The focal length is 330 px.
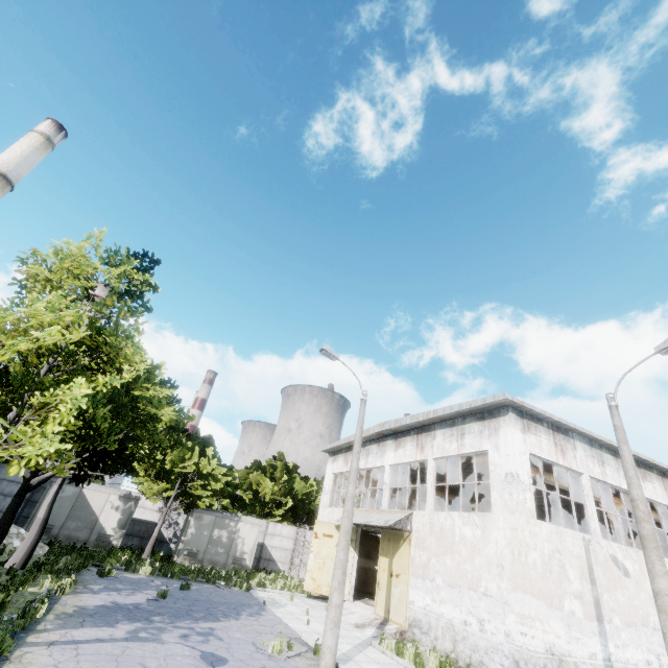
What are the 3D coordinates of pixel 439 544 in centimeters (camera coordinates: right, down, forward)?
(498, 988, 1569)

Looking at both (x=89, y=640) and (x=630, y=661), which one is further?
(x=630, y=661)

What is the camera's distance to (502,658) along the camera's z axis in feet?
38.0

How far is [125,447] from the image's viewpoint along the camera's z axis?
12391 mm

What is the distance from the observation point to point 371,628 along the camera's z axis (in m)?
15.7

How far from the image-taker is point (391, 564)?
17.9 m

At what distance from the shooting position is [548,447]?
15.3 m

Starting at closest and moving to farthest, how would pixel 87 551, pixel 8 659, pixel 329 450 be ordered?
1. pixel 8 659
2. pixel 87 551
3. pixel 329 450

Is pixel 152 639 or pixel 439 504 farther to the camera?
pixel 439 504

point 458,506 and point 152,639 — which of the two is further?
point 458,506

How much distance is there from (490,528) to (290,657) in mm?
8730

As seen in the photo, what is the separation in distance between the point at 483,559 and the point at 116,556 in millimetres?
21145

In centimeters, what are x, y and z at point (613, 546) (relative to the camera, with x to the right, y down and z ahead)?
(1223, 931, 1463)

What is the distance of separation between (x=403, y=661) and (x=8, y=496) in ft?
89.4

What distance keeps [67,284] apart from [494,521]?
17245 millimetres

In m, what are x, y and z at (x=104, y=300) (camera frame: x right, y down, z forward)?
(-6.72, -0.99, 9.80)

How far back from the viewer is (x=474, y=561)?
13.9 meters

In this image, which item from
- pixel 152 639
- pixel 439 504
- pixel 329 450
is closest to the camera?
pixel 152 639

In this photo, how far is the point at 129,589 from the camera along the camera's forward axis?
14336 mm

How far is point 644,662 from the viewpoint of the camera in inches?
504

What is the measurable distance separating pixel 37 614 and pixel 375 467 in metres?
17.7

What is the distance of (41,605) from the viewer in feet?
31.2

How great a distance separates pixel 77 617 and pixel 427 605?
13427mm
